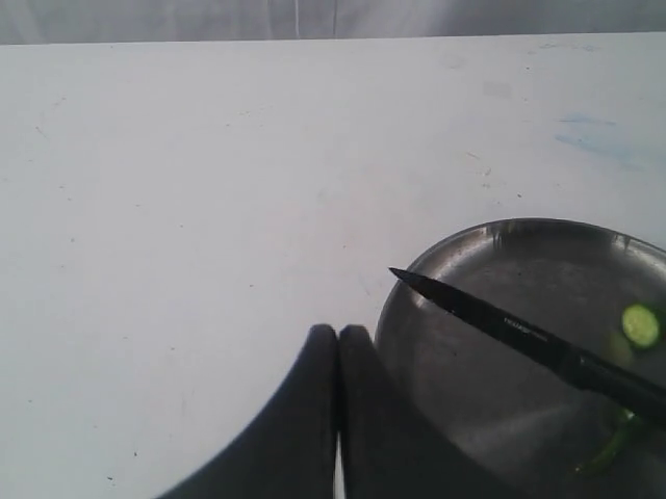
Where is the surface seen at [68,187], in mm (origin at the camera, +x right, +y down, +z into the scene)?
(-219, -32, 431)

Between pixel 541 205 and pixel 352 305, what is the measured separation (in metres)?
0.197

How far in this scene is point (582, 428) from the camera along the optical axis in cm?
29.6

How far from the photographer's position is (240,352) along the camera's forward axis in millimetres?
324

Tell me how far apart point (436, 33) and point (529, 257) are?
40.2 cm

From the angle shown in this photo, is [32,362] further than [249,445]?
Yes

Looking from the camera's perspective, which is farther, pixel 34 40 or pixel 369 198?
pixel 34 40

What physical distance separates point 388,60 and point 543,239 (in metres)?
0.319

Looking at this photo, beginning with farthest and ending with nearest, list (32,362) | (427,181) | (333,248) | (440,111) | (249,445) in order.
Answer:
(440,111) → (427,181) → (333,248) → (32,362) → (249,445)

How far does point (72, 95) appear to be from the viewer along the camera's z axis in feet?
1.750

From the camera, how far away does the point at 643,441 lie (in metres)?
0.292

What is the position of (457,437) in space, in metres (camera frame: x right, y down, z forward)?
(0.071, 0.119, 0.290)

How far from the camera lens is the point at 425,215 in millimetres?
421

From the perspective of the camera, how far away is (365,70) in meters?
0.597

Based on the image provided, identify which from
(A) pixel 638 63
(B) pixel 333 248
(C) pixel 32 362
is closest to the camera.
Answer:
(C) pixel 32 362

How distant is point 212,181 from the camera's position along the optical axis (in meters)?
0.443

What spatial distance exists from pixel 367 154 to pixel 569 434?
281mm

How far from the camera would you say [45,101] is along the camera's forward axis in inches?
20.62

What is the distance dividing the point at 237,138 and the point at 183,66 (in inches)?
6.30

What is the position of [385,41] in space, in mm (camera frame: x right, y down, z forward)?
(69, -235, 654)

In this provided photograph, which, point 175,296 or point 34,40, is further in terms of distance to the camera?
point 34,40

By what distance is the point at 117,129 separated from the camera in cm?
49.3

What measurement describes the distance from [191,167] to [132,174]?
0.163ft
